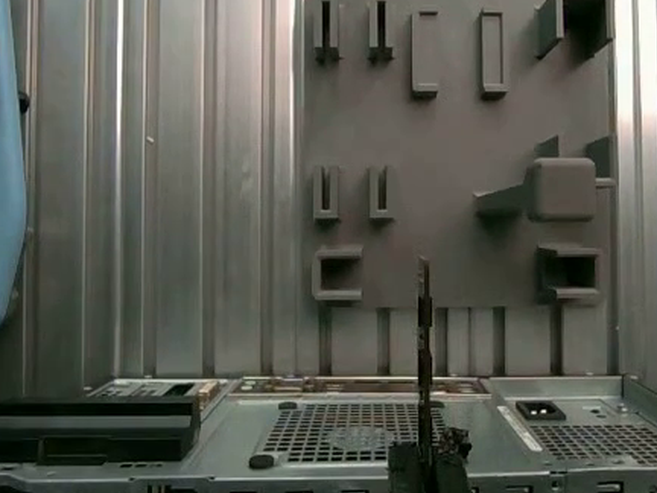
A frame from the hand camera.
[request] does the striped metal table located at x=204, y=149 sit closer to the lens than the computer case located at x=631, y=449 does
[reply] no
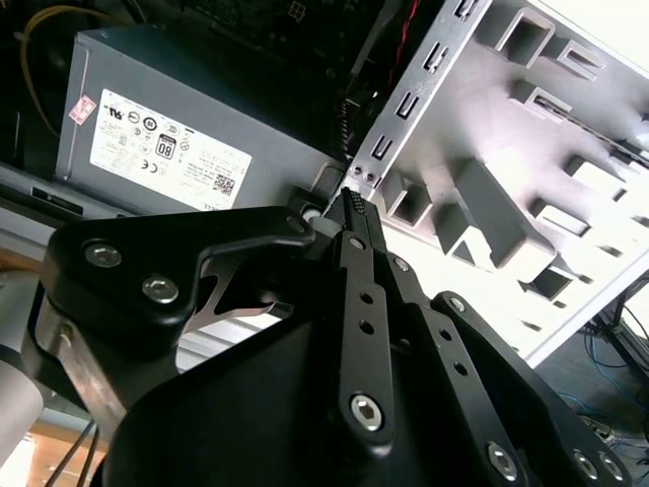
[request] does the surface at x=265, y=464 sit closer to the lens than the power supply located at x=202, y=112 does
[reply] yes
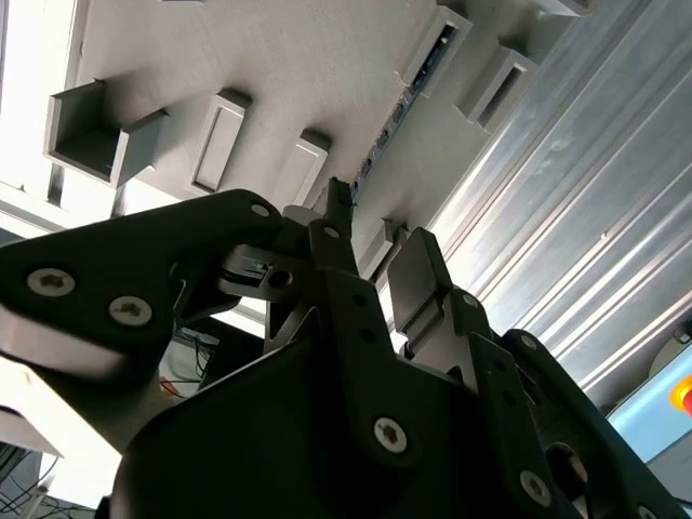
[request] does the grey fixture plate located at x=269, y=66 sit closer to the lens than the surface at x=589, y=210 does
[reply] yes
